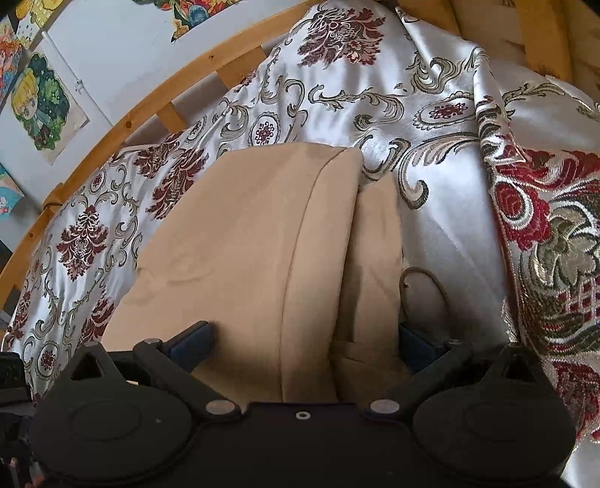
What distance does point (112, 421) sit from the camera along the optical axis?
40 mm

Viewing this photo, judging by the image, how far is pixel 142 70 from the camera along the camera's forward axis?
53.1 cm

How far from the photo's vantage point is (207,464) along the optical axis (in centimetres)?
3.7

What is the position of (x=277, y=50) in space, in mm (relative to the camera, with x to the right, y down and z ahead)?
(-53, -412, 444)

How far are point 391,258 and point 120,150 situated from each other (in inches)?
31.20

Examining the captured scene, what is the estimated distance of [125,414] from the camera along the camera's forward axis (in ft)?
0.141

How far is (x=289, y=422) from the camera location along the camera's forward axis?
0.050 m

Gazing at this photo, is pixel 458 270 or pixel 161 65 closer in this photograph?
pixel 458 270

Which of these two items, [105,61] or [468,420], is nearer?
[468,420]

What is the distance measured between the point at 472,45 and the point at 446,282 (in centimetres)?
27.2

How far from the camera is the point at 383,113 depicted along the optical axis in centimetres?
24.5

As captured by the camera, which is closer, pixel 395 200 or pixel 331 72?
pixel 395 200

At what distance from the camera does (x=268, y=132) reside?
0.389 metres

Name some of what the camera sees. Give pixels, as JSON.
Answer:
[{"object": "tan garment", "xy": [262, 244]}]

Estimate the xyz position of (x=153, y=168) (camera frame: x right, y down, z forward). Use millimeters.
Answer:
(-372, -222, 597)

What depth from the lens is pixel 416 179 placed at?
150mm

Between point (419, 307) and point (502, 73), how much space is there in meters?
0.222

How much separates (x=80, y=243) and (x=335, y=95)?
0.627 meters
